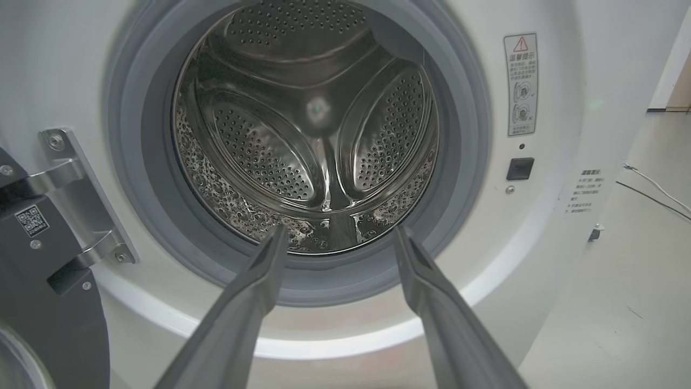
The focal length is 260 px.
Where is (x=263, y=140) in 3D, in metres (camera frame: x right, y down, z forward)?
(-0.183, -0.153, 0.586)

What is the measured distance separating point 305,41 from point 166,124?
0.321m

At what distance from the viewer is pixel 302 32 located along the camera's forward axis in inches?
18.21

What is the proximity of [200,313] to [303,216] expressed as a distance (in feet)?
1.198

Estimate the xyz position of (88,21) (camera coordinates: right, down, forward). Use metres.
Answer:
(-0.176, -0.129, 0.168)

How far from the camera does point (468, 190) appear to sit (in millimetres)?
238

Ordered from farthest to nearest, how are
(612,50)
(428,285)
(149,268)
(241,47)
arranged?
(241,47) > (149,268) > (612,50) > (428,285)

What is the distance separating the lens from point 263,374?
353mm

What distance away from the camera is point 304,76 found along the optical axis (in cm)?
50.4

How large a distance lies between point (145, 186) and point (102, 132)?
0.053 meters

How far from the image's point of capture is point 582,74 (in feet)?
0.610

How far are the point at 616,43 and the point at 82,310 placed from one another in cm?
47.0

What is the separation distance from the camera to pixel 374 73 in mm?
514

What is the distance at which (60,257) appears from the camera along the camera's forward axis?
0.207m

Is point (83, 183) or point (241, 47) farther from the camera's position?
point (241, 47)

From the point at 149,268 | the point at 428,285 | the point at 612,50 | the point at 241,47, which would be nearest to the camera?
the point at 428,285

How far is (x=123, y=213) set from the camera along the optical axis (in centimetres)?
24.4

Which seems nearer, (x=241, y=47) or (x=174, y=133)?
(x=174, y=133)

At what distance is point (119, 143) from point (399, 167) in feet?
1.721

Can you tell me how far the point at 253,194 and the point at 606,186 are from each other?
0.600 metres

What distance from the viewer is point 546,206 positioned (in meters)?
0.242

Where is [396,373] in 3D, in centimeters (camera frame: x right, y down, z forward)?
(7.4, 23.7, 37.8)

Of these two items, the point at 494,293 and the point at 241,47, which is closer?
the point at 494,293
